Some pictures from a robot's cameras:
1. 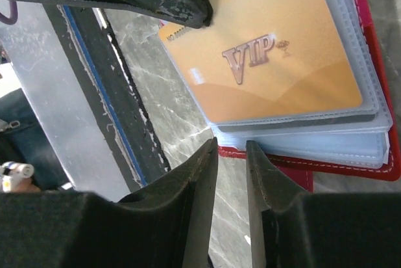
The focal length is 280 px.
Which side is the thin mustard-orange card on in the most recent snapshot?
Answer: right
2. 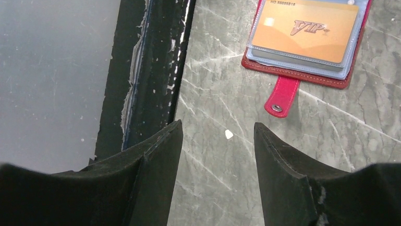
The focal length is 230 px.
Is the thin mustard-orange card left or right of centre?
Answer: right
